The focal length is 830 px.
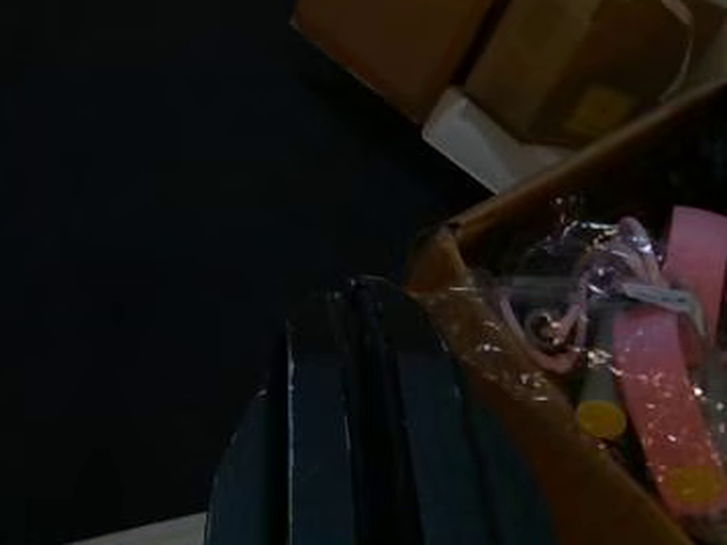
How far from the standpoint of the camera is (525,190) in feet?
2.170

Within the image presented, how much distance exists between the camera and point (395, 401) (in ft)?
0.263

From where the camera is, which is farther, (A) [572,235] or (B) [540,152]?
(B) [540,152]

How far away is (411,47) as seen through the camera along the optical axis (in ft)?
3.277

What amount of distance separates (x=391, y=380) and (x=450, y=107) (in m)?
0.950

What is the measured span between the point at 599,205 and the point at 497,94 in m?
0.269

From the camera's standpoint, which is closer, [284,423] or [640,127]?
[284,423]

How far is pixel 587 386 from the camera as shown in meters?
0.554

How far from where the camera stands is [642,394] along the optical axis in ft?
1.768

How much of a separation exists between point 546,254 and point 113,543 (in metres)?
0.470

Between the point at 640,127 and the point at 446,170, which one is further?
the point at 446,170

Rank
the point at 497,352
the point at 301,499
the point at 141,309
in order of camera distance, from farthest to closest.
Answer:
1. the point at 141,309
2. the point at 497,352
3. the point at 301,499

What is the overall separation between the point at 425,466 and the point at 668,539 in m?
0.512

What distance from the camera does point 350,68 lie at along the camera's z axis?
3.465 feet

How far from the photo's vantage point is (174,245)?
0.952 m

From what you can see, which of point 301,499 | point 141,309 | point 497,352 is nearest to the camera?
point 301,499

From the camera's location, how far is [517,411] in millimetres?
585

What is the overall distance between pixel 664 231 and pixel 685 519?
20.6 cm

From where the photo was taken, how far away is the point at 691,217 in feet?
2.089

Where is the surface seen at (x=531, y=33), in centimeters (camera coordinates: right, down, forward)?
(18.3, -26.1, 90.8)

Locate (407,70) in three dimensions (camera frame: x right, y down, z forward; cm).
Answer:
(5.4, -24.8, 101.2)

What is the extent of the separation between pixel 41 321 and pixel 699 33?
0.785m

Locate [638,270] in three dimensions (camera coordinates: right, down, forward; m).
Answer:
(0.188, -0.003, 0.596)
